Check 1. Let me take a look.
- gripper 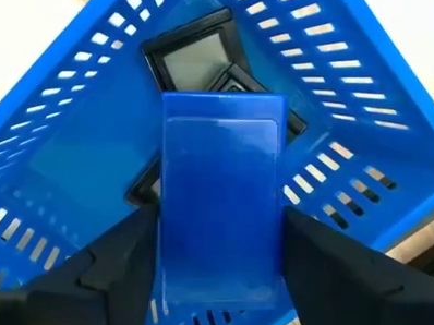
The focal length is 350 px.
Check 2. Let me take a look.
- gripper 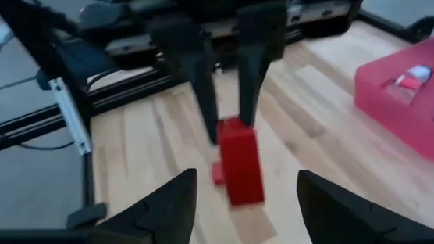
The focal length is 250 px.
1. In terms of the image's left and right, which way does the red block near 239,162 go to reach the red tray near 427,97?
right
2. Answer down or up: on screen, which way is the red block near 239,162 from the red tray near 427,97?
down
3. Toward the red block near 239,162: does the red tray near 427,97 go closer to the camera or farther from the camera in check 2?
closer
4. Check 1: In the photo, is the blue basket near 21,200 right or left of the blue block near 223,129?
left
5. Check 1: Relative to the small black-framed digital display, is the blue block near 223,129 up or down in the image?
down
